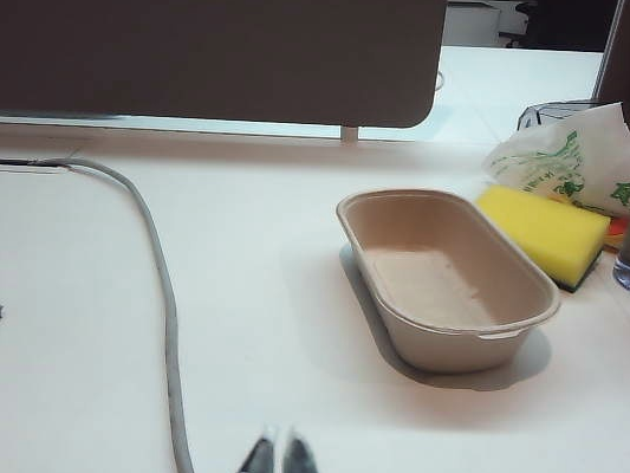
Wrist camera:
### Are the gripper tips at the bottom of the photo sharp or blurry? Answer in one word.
Blurry

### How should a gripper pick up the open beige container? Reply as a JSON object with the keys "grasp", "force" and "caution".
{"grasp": "pinch one side wall at the rim, with one finger inside and one outside", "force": "gentle", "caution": "the thin walls may bend if squeezed hard"}

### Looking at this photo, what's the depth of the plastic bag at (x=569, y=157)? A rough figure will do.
Approximately 49 centimetres.

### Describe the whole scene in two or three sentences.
A white tabletop holds an empty beige container, with a yellow sponge and a crumpled white bag with green print to its right. A grey cable runs down the left side, and a dark panel stands across the back of the table. The tips of a gripper show at the bottom edge.

